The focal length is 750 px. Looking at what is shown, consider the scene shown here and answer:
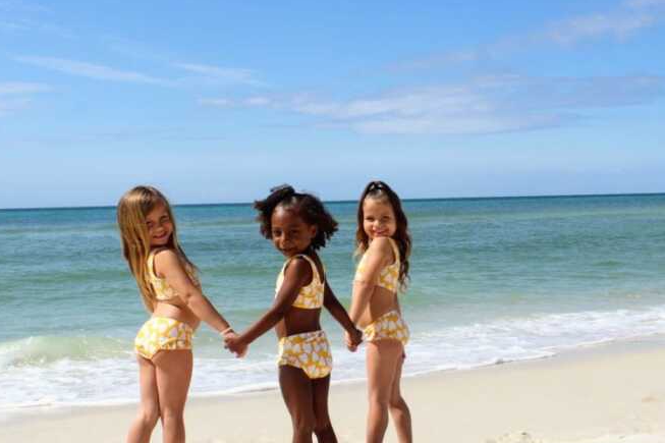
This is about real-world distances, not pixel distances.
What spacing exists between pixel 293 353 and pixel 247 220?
172 feet

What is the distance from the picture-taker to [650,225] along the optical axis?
3372cm

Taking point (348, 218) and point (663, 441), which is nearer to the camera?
point (663, 441)

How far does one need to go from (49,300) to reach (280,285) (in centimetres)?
1042

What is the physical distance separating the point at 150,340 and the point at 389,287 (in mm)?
1226

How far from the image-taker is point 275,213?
354 centimetres

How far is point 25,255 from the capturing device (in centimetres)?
2314

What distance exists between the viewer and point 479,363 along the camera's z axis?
7.33 meters

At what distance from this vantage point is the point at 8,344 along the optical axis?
8.86 meters

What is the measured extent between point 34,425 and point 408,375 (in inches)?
123

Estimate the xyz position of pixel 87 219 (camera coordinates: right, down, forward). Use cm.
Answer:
(-2058, -17, 6472)

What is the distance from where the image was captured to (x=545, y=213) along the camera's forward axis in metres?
57.5

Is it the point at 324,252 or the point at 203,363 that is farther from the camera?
the point at 324,252

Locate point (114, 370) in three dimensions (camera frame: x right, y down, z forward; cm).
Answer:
(-214, 147, 757)

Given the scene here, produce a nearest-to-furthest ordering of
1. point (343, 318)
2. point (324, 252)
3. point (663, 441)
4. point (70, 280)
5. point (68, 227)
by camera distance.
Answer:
point (343, 318) < point (663, 441) < point (70, 280) < point (324, 252) < point (68, 227)

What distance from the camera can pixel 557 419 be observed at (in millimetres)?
5241

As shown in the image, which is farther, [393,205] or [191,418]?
[191,418]

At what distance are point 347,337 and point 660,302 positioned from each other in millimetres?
8919

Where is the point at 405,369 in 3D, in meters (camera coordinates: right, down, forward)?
(0.71, 1.42, 7.20)

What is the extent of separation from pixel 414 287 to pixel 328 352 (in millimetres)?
9988

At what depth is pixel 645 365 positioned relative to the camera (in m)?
6.84

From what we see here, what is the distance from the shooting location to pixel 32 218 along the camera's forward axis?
71852 mm

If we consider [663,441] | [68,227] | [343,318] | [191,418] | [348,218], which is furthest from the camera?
[348,218]
